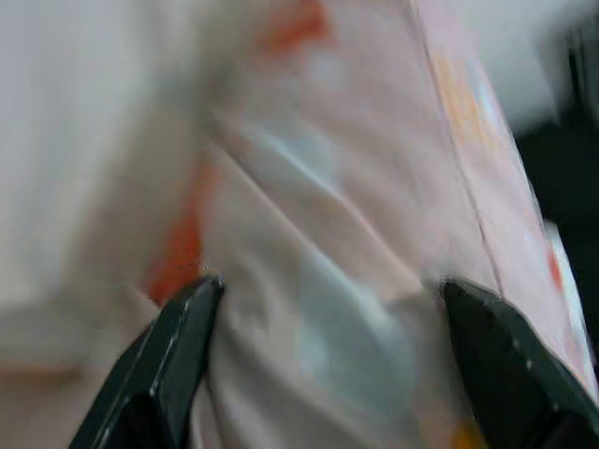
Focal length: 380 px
> What depth does the camera see the spot at pixel (298, 37) at? Don't use digits.
sixteen centimetres
> Of the spot at pixel (333, 84) and the spot at pixel (349, 212), which one is farther from the camera?
the spot at pixel (333, 84)
> Where along the depth axis is the spot at pixel (261, 172), counting from the camera? Don't use digits.
twelve centimetres
> If I drew a straight line from the spot at pixel (261, 172) to the spot at pixel (298, 37), how long would it be? Don't use digits.
seven centimetres
> Estimate the distance that separates the spot at pixel (333, 84) and the spot at pixel (236, 212). Don't use digits.
six centimetres
> Need depth of the spot at pixel (389, 136) from the camera. Don't use digits.
thirteen centimetres
